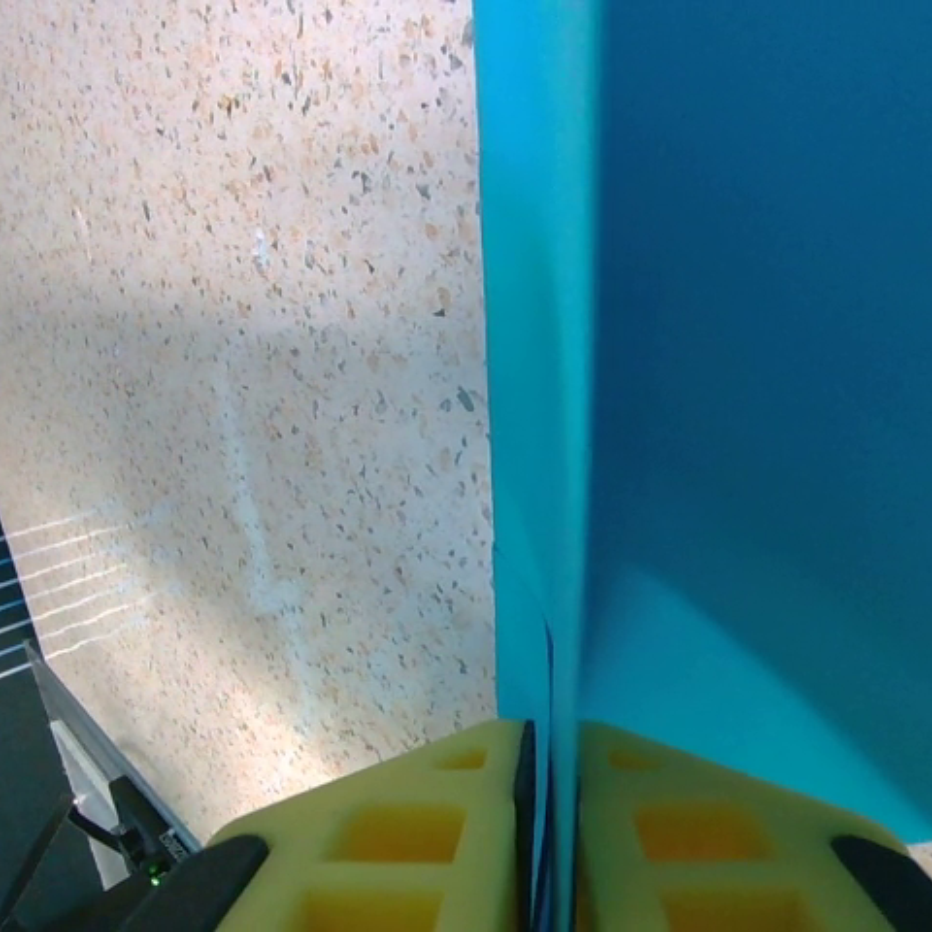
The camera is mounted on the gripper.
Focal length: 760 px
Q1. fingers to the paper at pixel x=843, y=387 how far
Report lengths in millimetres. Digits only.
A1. 56

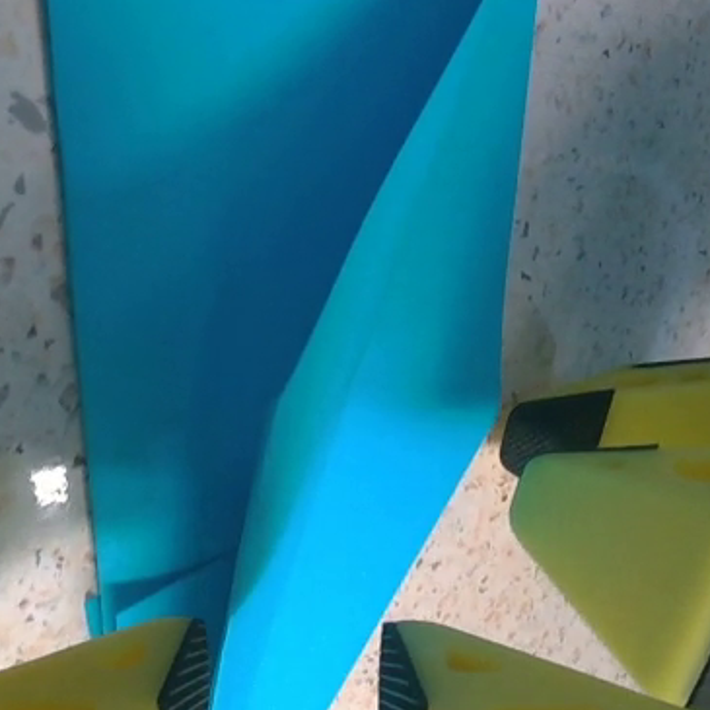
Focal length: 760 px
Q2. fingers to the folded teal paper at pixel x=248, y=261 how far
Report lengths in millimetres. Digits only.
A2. 56

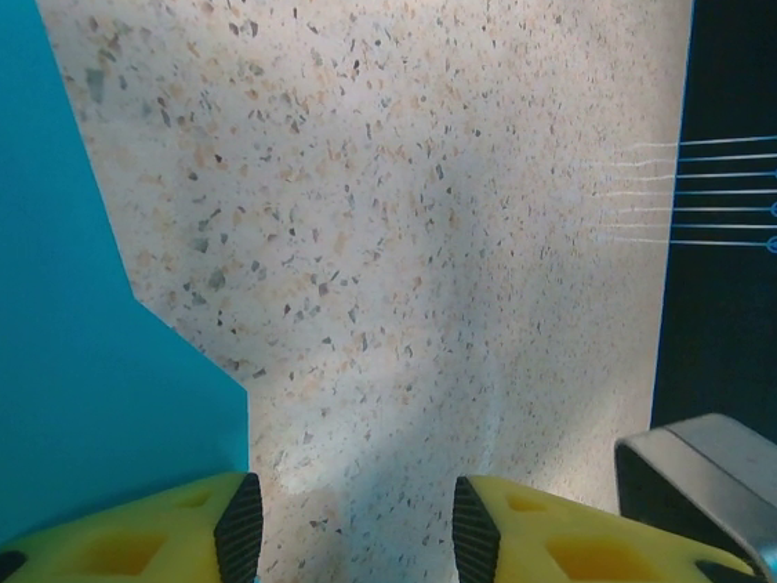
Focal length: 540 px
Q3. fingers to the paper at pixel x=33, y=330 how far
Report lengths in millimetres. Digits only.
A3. 57

